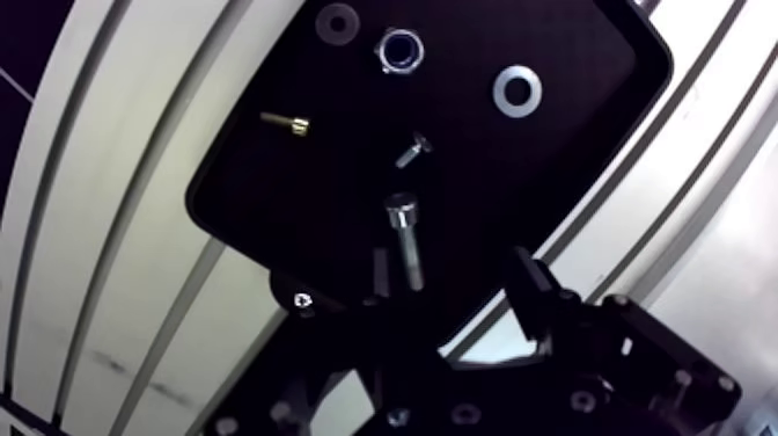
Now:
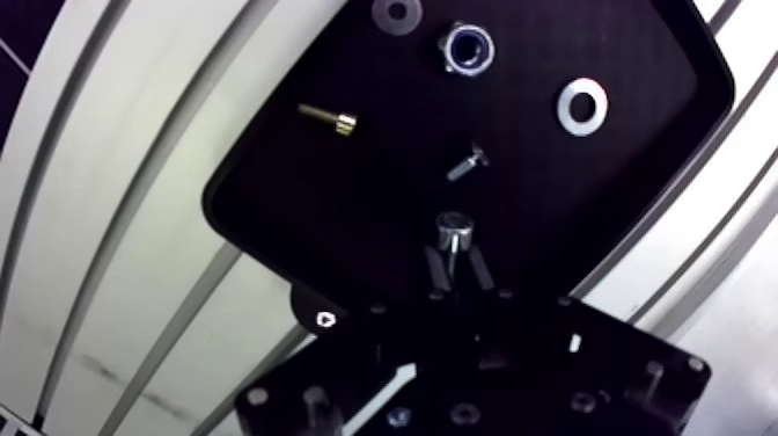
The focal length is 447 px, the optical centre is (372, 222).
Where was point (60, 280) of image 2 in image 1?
[70, 281]
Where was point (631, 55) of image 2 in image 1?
[563, 38]
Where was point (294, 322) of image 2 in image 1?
[276, 305]
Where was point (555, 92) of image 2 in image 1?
[489, 80]
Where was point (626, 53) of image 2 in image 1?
[558, 38]
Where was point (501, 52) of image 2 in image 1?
[435, 50]
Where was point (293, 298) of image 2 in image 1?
[272, 283]
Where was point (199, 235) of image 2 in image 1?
[189, 230]
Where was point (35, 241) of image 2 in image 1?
[46, 249]
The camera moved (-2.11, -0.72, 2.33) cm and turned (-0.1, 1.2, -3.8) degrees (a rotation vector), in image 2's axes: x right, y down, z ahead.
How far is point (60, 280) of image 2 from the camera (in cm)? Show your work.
In image 1: (70, 281)
Lens distortion: too large to triangulate
Depth by eye: about 18.9 cm
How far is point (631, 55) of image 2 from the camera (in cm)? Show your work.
In image 1: (563, 38)
Lens distortion: too large to triangulate
Depth by eye: about 15.5 cm
